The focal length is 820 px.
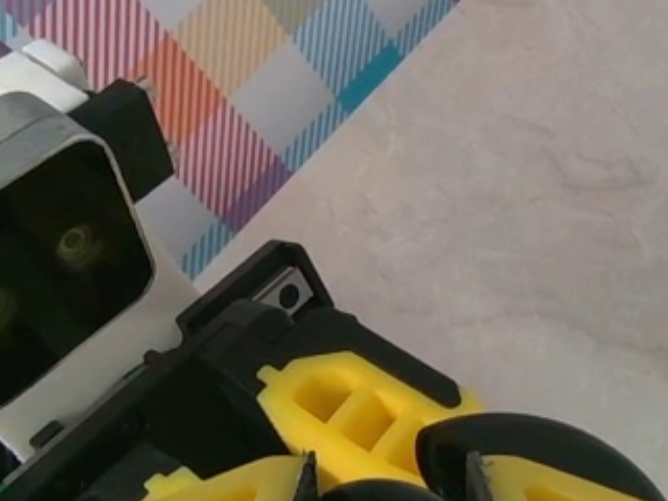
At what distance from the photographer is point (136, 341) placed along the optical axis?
0.591 ft

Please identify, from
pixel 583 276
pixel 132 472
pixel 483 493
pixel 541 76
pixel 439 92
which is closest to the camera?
pixel 483 493

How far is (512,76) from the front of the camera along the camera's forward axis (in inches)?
27.37

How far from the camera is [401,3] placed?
33.65 inches

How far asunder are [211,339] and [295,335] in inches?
0.72

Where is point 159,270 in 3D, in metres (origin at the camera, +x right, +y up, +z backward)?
(-0.037, -0.004, -0.177)

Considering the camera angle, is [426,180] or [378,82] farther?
[378,82]

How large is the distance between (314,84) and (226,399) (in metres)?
0.688

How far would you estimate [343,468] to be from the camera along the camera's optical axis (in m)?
0.147

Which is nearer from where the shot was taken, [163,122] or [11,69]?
[11,69]

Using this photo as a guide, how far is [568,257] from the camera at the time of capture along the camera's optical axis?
1.803 feet

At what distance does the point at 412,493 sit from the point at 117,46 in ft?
2.253

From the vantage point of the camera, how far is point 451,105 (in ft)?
2.347

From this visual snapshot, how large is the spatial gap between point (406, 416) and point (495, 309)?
0.420 metres

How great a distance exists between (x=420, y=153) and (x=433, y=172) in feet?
0.103

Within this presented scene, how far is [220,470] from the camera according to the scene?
0.180 meters

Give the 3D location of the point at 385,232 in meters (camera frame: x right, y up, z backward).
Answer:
(0.042, 0.015, -0.665)

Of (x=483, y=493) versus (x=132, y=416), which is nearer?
(x=483, y=493)

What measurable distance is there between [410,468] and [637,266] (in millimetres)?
414

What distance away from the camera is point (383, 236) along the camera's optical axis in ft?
2.183

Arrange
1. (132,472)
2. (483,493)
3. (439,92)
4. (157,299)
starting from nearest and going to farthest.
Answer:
(483,493), (132,472), (157,299), (439,92)

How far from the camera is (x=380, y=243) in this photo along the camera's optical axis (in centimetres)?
66.0

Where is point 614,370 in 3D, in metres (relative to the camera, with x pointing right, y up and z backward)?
(0.167, -0.071, -0.483)
